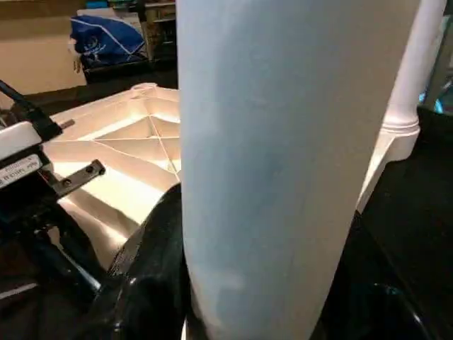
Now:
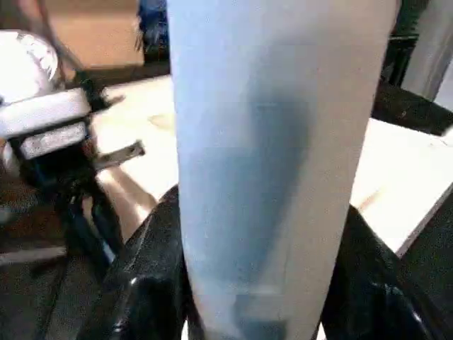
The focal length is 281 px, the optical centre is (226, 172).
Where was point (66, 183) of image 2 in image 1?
[28, 216]
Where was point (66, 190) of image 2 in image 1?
[29, 222]
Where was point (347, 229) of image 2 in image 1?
on the gripper
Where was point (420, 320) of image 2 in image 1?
on the gripper
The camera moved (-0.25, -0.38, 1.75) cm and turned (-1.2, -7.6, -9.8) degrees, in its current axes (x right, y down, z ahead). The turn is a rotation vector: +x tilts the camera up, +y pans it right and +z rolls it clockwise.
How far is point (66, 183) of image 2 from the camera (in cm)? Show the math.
Same point in image 1: (28, 216)
Lens distortion: small
With the camera's turn undone = (28, 216) rotated by (1.2, 7.6, 9.8) degrees = (76, 178)
Parallax in x = 76 − 66 = 10 px
Pixels from centre = 76 − 226 = -150 px
Depth = (focal length × move right − pixels from centre × move ahead) / parallax = (281 × (-0.25) − (-150) × 1.75) / 10 = (-70.25 − (-262.5)) / 10 = 192.25 / 10 = 19.2 cm
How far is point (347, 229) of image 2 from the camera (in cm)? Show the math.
Same point in image 1: it moves with the camera, so can't triangulate
Depth by eye ≈ 7.4 cm
